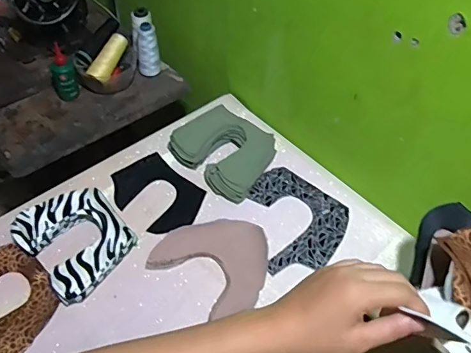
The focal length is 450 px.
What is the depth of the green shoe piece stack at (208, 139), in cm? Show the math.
Endpoints: (174, 129), (253, 186)
Physical size: about 16.9 cm
Apparent size = sqrt((253 - 174)^2 + (186 - 129)^2) = 97 px
Depth = focal length * physical size / apparent size = 450 * 16.9 / 97 = 78.4 cm
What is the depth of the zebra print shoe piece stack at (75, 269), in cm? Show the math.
Endpoints: (20, 211), (89, 295)
Physical size: about 16.2 cm
Apparent size = sqrt((89 - 20)^2 + (295 - 211)^2) = 109 px
Depth = focal length * physical size / apparent size = 450 * 16.2 / 109 = 66.9 cm
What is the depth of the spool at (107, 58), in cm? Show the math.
Endpoints: (123, 35), (95, 79)
Physical size: about 10.5 cm
Apparent size = sqrt((123 - 95)^2 + (79 - 35)^2) = 52 px
Depth = focal length * physical size / apparent size = 450 * 10.5 / 52 = 90.9 cm
